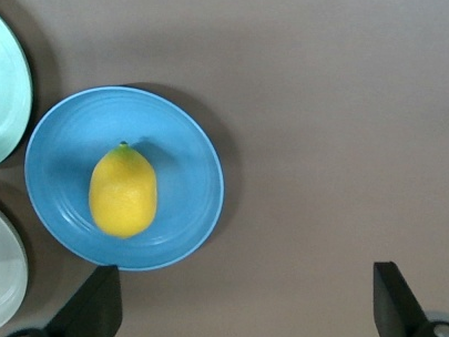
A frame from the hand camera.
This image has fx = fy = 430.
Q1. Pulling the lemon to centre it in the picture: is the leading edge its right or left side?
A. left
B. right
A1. B.

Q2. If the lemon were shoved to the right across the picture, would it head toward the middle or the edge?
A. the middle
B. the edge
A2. A.

